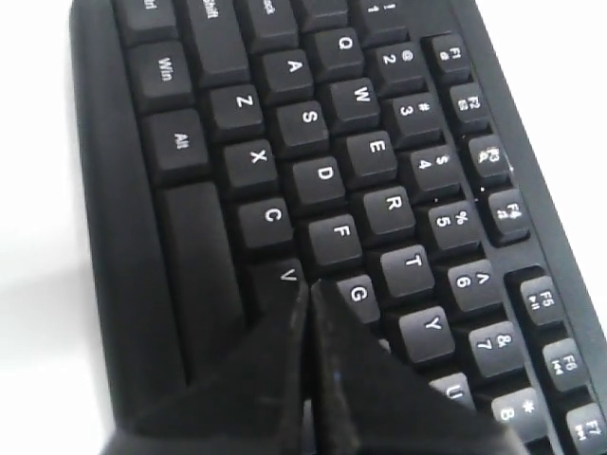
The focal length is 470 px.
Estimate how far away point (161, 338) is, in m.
0.130
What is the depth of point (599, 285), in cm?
17.5
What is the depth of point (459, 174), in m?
0.153
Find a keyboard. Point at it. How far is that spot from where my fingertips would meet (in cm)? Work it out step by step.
Where the fingertips would meet: pixel (308, 339), depth ≈ 12.0 cm
Keyboard: pixel (272, 144), depth ≈ 14.6 cm
Forward = object depth - fingertip depth = 14.6 - 12.0 = 2.6 cm
Right of the fingertips ≈ -1.1 cm
Down from the fingertips ≈ -5.4 cm
Total distance = sqrt(forward^2 + right^2 + down^2) = sqrt(2.6^2 + (-1.1)^2 + (-5.4)^2) = 6.1 cm
